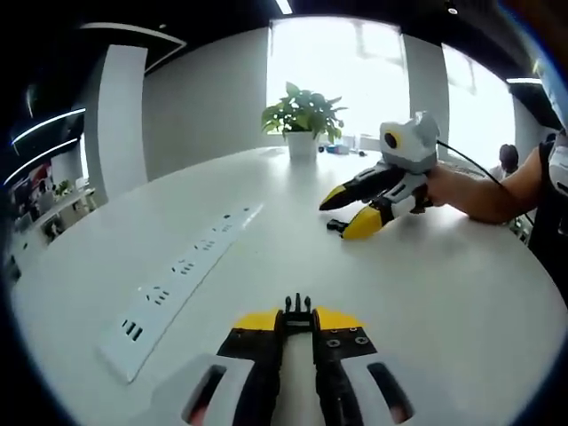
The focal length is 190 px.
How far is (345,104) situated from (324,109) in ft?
4.86

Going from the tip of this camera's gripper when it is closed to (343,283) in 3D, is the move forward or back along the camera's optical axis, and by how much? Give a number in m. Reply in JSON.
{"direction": "forward", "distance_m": 0.029}

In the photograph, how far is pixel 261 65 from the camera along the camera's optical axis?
1650 millimetres

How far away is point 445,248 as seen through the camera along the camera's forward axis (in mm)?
188

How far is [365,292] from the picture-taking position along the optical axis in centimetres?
14.2

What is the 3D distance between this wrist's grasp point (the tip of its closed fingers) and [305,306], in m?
0.02

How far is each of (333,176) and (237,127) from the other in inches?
76.95

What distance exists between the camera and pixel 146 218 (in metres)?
0.28

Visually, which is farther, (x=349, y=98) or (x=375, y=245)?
(x=349, y=98)

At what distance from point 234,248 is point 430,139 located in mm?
269

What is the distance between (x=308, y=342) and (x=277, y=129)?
849 millimetres

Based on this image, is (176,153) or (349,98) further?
(176,153)

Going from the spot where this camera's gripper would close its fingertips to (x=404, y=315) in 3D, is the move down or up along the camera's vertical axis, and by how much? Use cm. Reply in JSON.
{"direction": "down", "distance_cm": 2.1}

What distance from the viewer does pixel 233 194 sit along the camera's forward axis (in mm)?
371

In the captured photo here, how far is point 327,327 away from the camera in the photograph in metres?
0.08

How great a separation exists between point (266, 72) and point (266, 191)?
2.18 metres

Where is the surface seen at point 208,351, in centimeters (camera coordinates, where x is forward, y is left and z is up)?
(9.3, 5.5, -8.4)

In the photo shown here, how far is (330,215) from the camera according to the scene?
10.91 inches

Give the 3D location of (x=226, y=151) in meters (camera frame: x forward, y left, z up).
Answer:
(2.121, 0.814, 0.889)

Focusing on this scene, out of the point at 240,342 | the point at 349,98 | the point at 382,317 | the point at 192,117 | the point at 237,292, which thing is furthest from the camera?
the point at 192,117

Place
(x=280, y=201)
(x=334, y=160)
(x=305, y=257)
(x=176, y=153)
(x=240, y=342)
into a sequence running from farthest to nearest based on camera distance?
(x=176, y=153), (x=334, y=160), (x=280, y=201), (x=305, y=257), (x=240, y=342)

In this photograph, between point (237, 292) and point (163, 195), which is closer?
point (237, 292)

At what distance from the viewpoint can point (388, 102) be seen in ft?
5.44

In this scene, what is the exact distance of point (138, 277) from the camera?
0.14m

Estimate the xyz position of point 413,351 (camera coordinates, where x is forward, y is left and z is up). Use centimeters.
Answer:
(8.5, -8.2, -8.7)

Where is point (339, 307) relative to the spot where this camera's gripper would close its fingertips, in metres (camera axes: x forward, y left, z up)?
(0.006, -0.038, -0.014)

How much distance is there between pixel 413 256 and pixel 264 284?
0.16m
